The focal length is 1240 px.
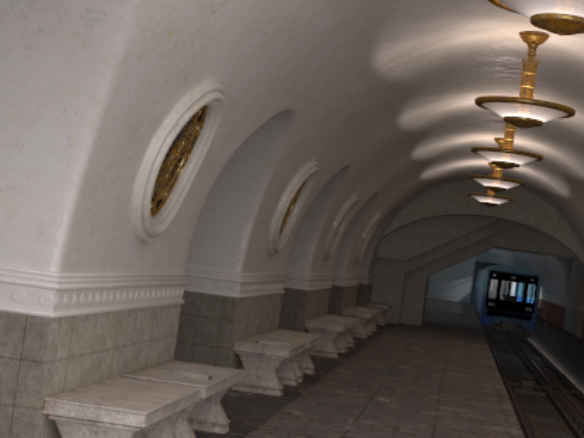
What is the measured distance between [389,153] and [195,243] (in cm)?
712

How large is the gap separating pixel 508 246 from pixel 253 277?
20656 millimetres

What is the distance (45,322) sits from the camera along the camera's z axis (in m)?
7.29

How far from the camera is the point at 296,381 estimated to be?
14.6 m

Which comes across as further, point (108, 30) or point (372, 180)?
point (372, 180)

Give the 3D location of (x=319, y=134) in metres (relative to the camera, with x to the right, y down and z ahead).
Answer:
(0.31, -0.94, 13.84)

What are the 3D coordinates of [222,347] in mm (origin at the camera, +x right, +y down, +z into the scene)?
(-722, 1351, 13232)

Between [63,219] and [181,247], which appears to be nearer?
[63,219]

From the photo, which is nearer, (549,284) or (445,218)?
(445,218)

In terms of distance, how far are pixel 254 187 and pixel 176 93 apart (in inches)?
192

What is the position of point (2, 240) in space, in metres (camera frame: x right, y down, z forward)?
(-1.67, 0.12, 7.35)

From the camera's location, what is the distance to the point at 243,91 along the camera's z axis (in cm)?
976

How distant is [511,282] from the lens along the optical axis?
47.6 meters

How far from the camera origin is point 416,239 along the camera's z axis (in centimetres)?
3239

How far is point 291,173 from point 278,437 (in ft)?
14.3

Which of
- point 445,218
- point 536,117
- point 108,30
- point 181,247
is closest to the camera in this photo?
point 108,30

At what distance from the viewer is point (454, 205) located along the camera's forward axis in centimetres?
3140

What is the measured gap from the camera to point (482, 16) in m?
11.5

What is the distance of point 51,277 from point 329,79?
202 inches

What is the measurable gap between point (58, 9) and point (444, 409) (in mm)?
8485

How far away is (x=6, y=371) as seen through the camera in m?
7.31

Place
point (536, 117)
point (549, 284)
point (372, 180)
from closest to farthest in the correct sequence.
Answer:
point (536, 117), point (372, 180), point (549, 284)

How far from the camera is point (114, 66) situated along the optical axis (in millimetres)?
6952
